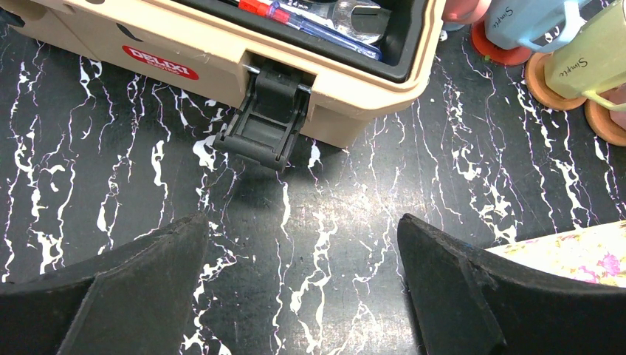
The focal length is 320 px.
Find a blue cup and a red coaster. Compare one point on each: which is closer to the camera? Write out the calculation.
Blue cup: at (520, 20), depth: about 36.4 cm
Red coaster: at (514, 57), depth: about 42.3 cm
Compare the depths: 36.4 < 42.3
Closer to the camera: blue cup
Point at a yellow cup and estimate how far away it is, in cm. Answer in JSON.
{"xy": [585, 66], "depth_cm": 35.3}
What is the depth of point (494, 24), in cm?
39.2
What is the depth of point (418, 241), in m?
0.122
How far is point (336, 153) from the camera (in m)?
0.378
